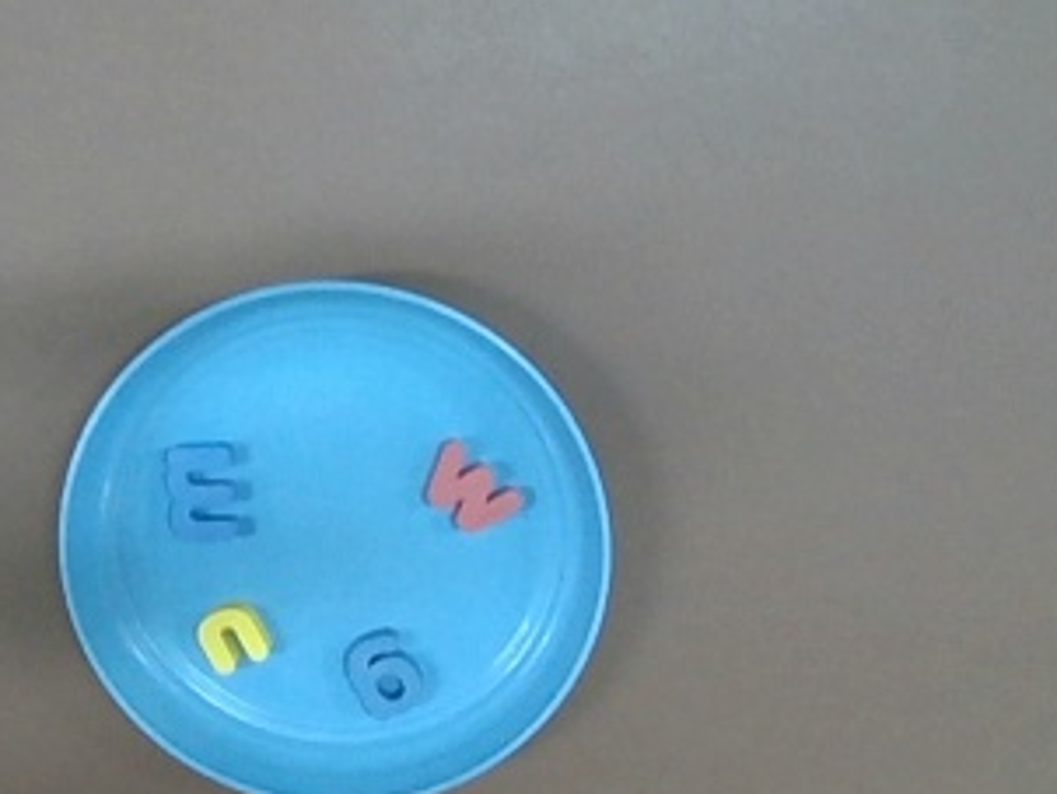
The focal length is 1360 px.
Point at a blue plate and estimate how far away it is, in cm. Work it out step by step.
Pixel: (337, 543)
Edge pixels: (61, 545), (610, 545)
Size in pixels = 610 - 61 = 549 px
Real size: about 19.7 cm
Depth = focal length * real size / size in pixels = 1360 * 19.7 / 549 = 48.8 cm
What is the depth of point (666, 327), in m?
0.482
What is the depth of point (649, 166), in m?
0.471
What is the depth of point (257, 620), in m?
0.509
